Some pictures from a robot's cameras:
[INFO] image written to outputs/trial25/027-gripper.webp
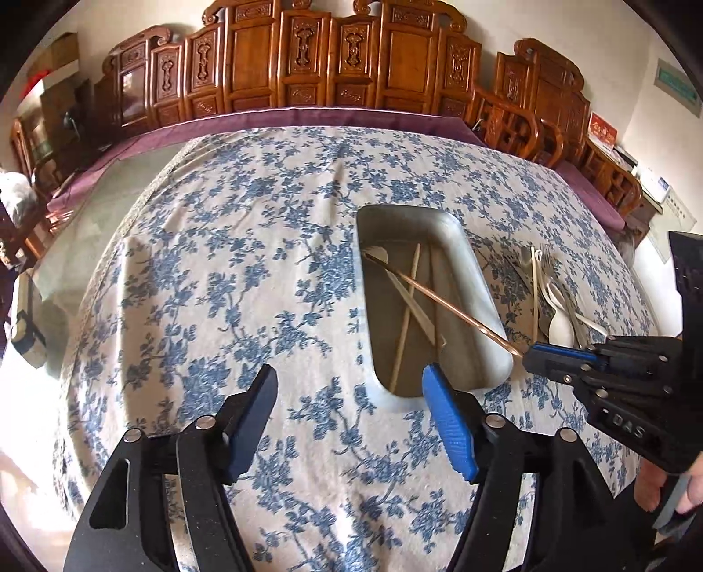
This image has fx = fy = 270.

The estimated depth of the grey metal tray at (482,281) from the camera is 239 mm.
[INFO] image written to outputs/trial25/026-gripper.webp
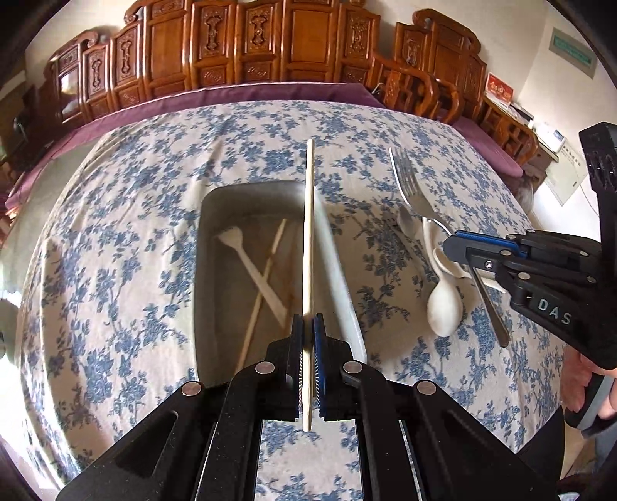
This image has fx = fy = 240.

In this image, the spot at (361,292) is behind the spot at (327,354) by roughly 156 mm.
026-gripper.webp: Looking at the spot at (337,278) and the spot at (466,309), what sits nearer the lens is the spot at (337,278).
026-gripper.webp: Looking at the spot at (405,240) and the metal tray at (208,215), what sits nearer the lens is the metal tray at (208,215).
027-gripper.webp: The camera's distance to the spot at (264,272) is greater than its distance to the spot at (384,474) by 104 mm.
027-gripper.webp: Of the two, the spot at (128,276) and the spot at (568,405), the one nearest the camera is the spot at (568,405).
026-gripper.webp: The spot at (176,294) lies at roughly 219 mm from the camera.
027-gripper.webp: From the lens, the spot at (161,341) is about 231 mm away.
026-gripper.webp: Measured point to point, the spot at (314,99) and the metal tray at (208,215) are 799 mm apart.
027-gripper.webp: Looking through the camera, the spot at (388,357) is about 243 mm away.
